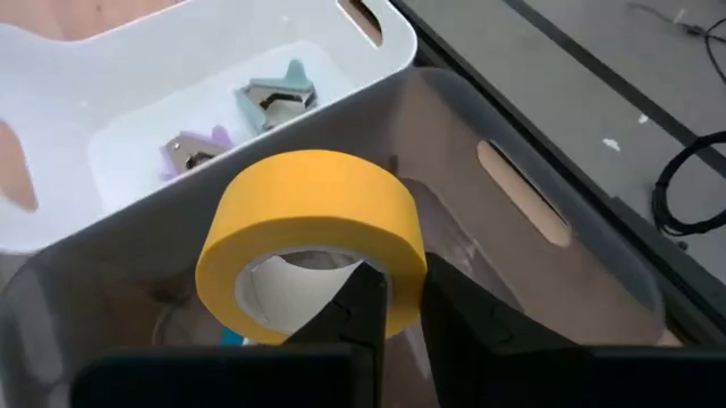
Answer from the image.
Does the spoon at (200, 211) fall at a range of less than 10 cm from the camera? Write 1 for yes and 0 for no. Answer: I can't see the spoon here.
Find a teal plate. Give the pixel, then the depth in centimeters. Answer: I can't tell, because I don't see any teal plate.
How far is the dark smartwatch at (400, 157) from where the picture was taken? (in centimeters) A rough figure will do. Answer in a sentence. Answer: No dark smartwatch in view, so I can't say.
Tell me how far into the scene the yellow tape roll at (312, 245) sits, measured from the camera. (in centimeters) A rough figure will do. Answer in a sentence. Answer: Measured from the camera, the yellow tape roll at (312, 245) is 8 cm away.
